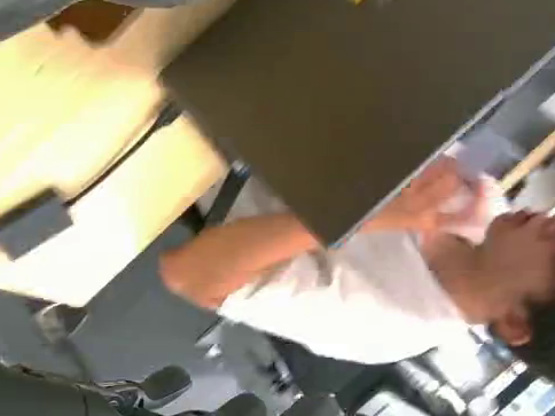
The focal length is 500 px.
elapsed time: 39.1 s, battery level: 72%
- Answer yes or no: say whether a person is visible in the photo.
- Yes, a person is visible in the photo.
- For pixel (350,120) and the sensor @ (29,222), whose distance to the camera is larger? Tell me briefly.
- The sensor @ (29,222), by depth.
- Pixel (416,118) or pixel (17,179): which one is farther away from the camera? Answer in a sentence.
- The farther one is pixel (17,179).
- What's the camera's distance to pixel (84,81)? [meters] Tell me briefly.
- About 0.405 m.
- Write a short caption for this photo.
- A tilted, blurry view of a person in a white shirt beside a large dark panel and a pale wood-coloured surface.
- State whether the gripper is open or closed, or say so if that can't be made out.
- The gripper's state can't be made out, because its fingers or jaws aren't clearly visible in this photo.
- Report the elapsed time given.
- The elapsed time is 39.1 s.
